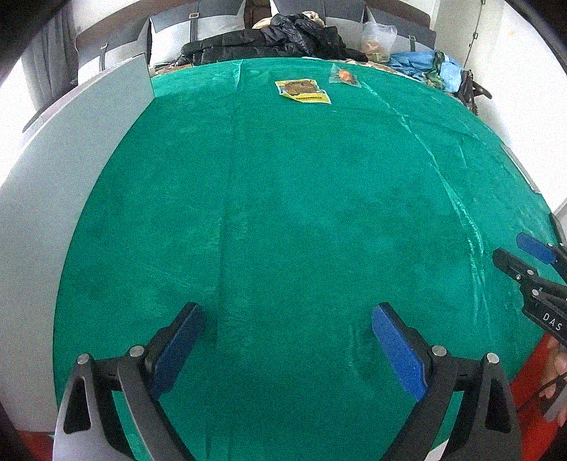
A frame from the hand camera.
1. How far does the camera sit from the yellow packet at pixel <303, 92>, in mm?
274 mm
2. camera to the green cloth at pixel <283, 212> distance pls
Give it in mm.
153 mm
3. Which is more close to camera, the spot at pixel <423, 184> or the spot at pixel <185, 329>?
the spot at pixel <185, 329>
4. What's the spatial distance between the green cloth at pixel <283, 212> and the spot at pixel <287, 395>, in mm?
117 mm
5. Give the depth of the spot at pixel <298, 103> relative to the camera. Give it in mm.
250 mm
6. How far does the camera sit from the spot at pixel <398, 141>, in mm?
218 mm
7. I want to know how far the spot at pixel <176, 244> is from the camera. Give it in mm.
136 mm
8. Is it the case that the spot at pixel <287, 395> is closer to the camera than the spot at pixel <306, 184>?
yes
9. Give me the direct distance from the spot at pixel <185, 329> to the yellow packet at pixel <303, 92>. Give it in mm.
337 mm
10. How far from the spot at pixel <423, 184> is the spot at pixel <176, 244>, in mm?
226 mm
